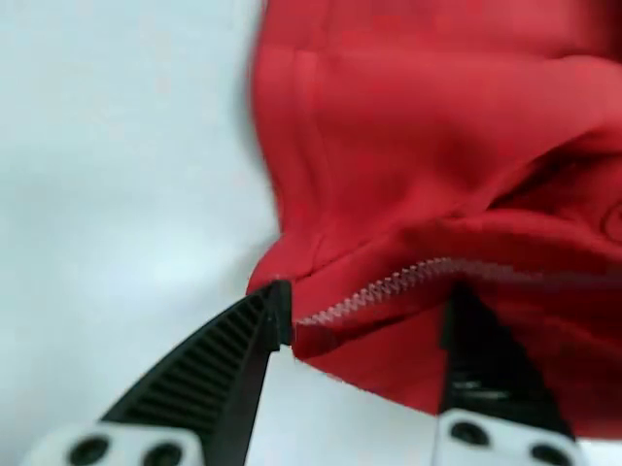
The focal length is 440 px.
How far is pixel (501, 112) from me, looking through this camera (meters)? Answer in a sentence.
Relative to the camera, pixel (501, 112) sits at a depth of 0.124 m.
Could you estimate how far pixel (313, 64) is from the camera (meters)? Answer in a sentence.
From where the picture was taken, pixel (313, 64) is about 0.126 m away.
What's the depth of pixel (450, 168) in this frame (meters)? Answer in a sentence.
From the viewpoint of this photo, pixel (450, 168) is 0.131 m away.
From this vantage point, how far off is pixel (203, 203) (meters)? Answer in a sentence.
Measured from the camera, pixel (203, 203) is 0.149 m away.
How much distance separates the camera from pixel (265, 408) (meters)? Answer in a sentence.
The distance between the lens and pixel (265, 408) is 0.187 m.
